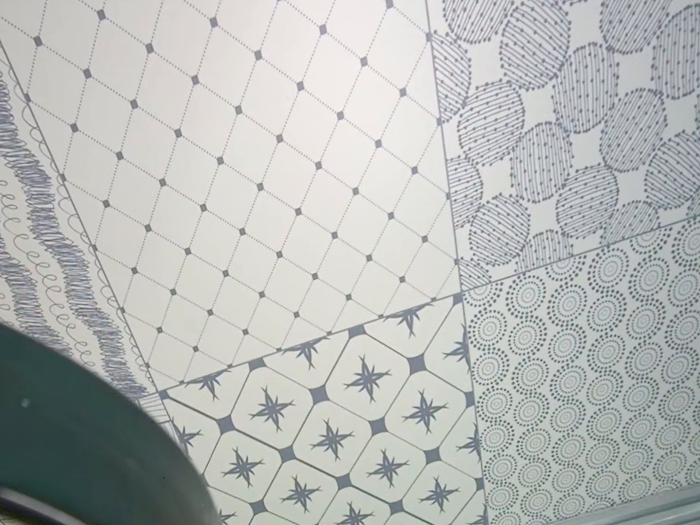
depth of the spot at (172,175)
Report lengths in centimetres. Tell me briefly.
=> Looks like 43.0 cm.
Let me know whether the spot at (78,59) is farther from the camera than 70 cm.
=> no
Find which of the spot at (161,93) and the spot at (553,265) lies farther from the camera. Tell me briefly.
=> It would be the spot at (553,265).
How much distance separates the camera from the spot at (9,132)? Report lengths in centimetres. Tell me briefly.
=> Looks like 36.9 cm.
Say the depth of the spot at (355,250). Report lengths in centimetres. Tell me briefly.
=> Roughly 51.9 cm from the viewpoint.
